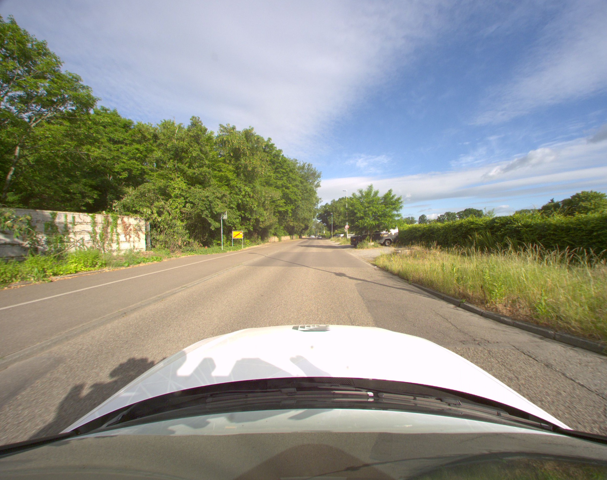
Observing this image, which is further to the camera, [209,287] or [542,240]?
[542,240]

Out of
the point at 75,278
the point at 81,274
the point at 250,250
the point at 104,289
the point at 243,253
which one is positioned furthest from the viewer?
the point at 250,250

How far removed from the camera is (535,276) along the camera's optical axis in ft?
15.5

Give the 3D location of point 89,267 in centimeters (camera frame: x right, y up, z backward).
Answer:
(-818, -106, -853)

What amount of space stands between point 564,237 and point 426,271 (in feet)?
22.8

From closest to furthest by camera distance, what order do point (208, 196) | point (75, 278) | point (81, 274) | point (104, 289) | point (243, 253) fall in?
point (104, 289), point (75, 278), point (81, 274), point (208, 196), point (243, 253)

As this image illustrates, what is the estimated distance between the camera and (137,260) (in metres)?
10.8

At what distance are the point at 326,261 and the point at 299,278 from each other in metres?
5.08

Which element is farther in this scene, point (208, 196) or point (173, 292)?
point (208, 196)

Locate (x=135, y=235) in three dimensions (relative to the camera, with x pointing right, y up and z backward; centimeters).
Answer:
(-1223, 19, -1608)

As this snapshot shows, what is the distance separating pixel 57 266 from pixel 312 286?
28.7ft

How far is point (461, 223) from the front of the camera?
1571 cm

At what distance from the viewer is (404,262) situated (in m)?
9.58

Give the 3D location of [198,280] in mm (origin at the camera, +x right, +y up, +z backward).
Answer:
(-3421, -1303, -7095)

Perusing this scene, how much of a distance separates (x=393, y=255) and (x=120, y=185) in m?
31.7

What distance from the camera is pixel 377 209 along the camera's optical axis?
70.2 ft

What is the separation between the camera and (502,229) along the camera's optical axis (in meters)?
12.4

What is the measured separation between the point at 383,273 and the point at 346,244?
852 inches

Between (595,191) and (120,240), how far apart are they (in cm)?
4651

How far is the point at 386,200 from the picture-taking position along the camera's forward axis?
2251cm

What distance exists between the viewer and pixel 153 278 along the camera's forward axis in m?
7.51

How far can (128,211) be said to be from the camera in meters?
18.1

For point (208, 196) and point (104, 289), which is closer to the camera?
point (104, 289)
